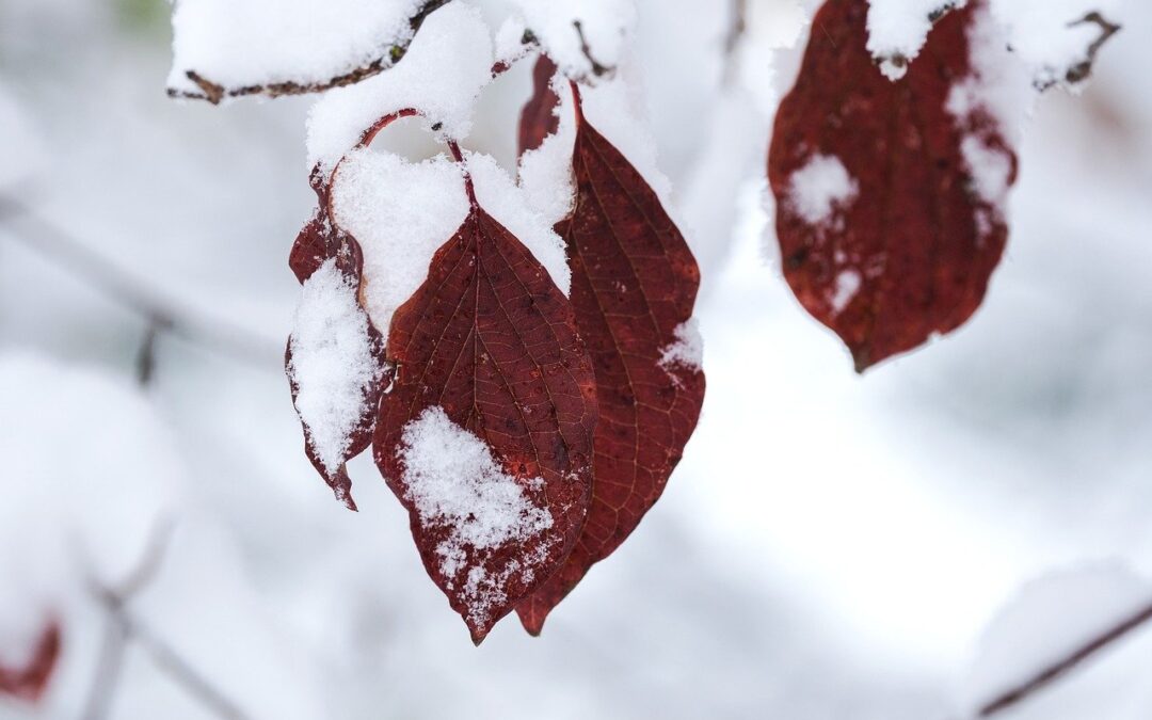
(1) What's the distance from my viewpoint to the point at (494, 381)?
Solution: ~12.4 cm.
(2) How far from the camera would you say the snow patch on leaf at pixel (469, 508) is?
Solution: ~12.4 cm.
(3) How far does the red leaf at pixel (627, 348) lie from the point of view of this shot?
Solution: ~13.6 cm.
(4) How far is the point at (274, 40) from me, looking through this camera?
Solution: ~12.1 cm.
